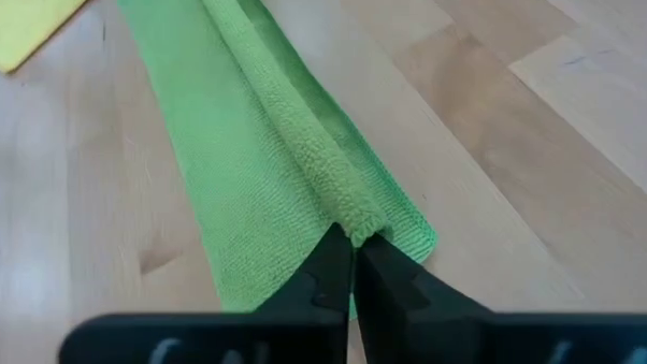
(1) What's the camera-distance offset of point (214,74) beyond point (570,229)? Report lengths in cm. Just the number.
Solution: 9.3
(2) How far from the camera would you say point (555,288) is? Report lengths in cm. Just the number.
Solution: 13.8
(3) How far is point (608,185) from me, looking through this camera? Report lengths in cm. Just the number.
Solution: 15.0
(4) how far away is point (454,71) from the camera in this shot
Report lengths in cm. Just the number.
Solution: 19.7
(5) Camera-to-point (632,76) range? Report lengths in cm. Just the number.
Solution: 16.8
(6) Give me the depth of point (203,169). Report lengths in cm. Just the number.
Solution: 20.8
